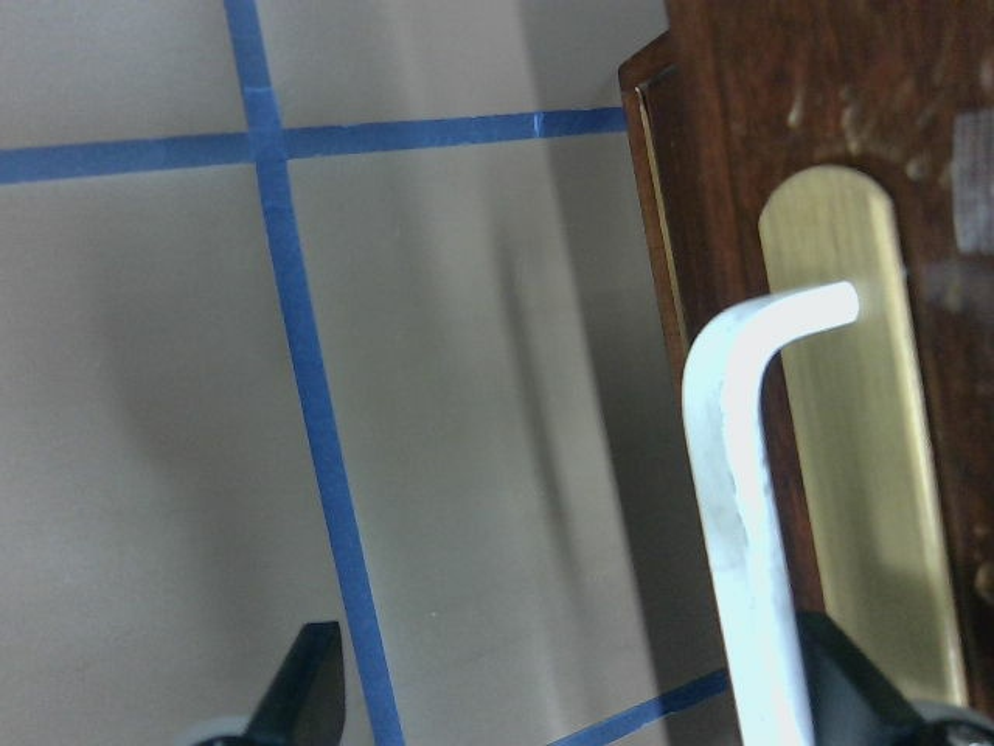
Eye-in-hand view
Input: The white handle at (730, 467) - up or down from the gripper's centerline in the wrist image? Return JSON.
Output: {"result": "up"}
